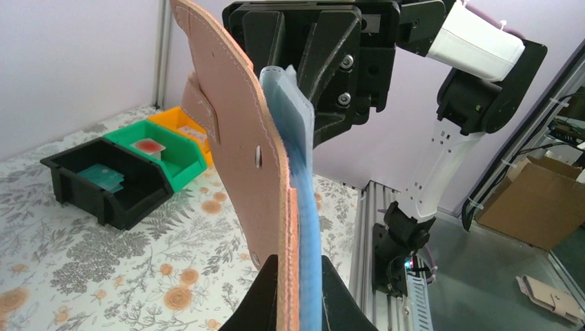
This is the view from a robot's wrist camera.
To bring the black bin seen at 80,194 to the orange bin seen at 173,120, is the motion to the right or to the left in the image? Right.
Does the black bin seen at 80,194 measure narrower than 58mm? No.
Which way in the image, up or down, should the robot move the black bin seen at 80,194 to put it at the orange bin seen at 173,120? Up.
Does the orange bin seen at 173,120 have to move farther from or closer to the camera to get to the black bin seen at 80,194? Closer.
